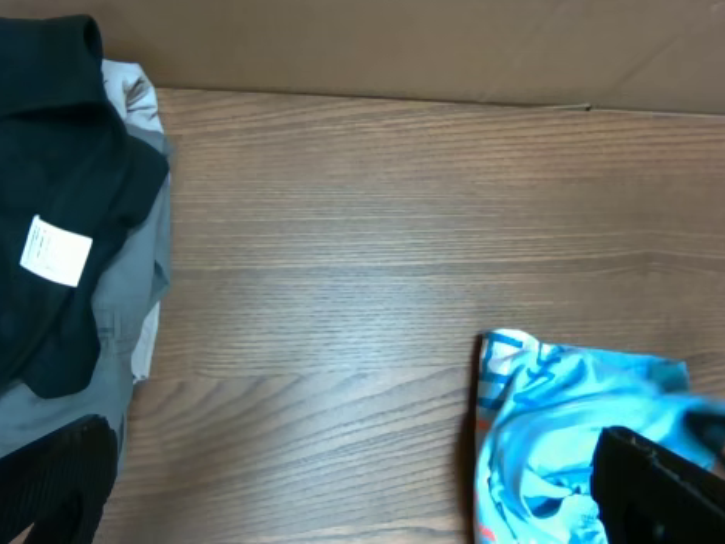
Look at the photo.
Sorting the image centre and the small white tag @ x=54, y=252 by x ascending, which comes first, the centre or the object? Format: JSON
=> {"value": "the object"}
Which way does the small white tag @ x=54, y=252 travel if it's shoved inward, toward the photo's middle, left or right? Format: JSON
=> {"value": "right"}
